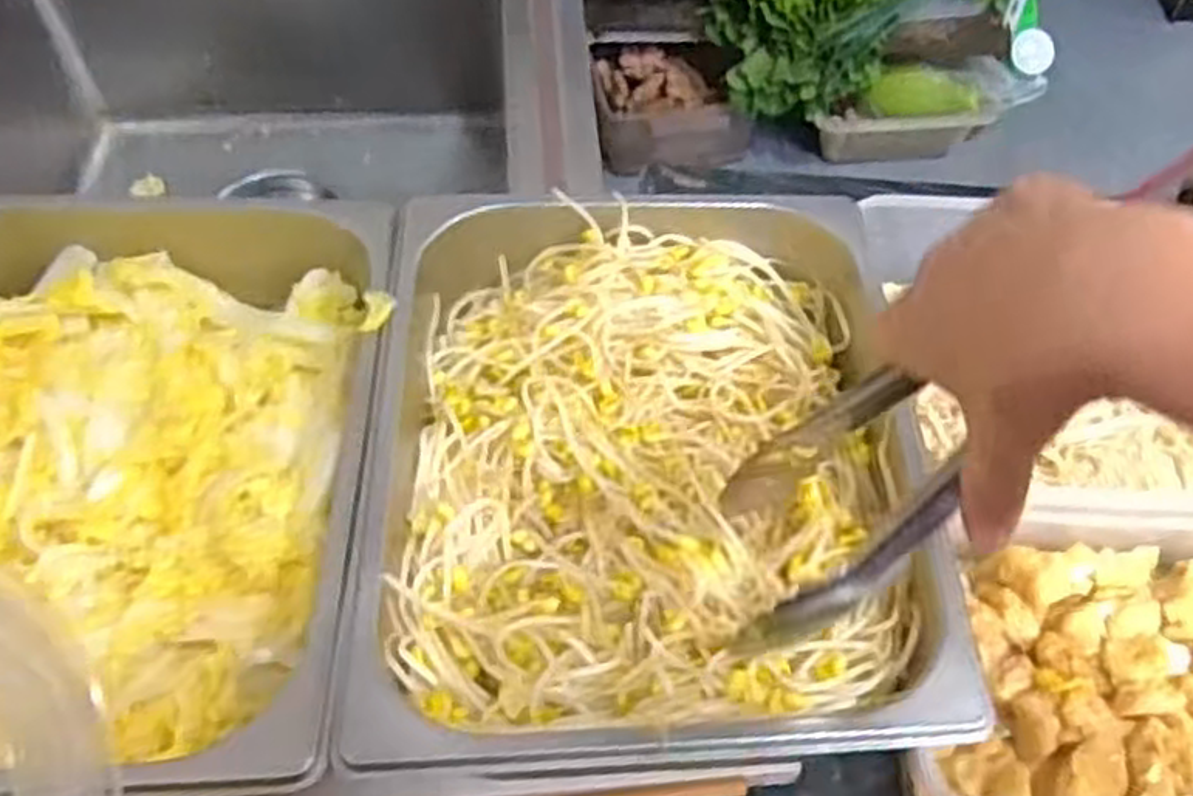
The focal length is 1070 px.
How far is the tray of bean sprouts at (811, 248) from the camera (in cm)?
54.2
